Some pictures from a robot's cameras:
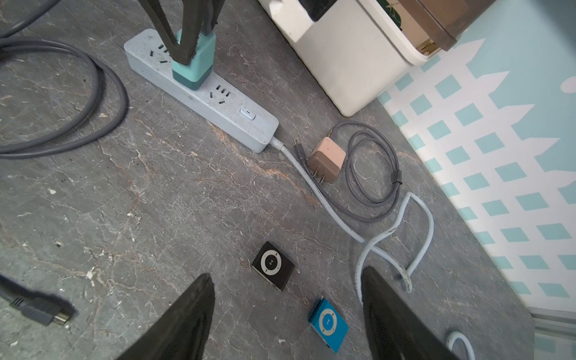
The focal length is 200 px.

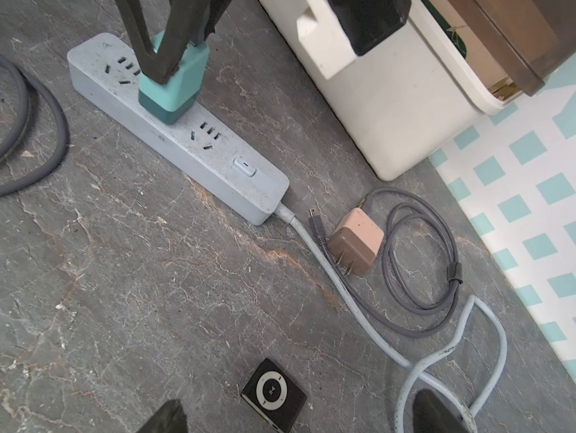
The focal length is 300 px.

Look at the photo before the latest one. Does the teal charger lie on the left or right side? Left
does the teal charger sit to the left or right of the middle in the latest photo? Left
